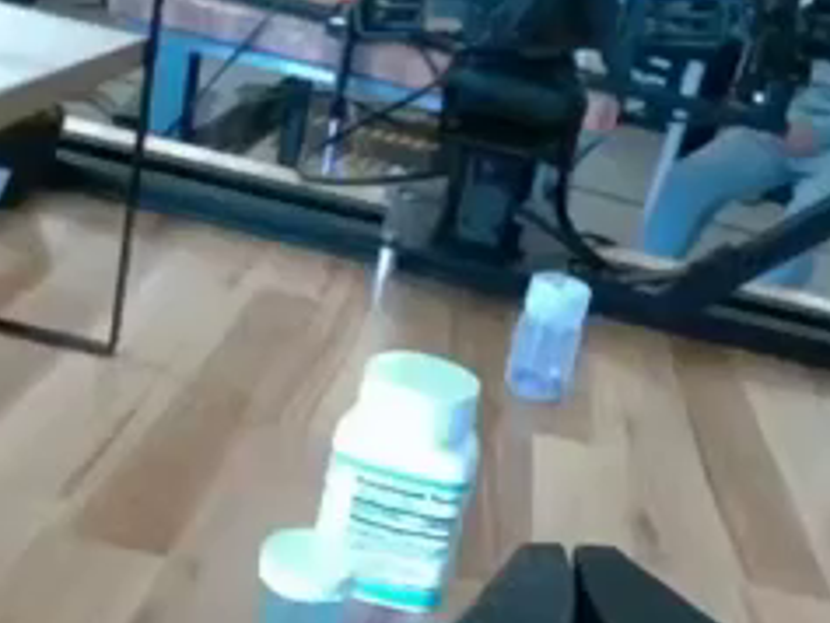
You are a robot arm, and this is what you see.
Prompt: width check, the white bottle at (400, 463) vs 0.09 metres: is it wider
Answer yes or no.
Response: no

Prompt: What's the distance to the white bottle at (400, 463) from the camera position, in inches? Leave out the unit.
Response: 14.8

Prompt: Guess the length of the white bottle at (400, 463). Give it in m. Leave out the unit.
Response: 0.088

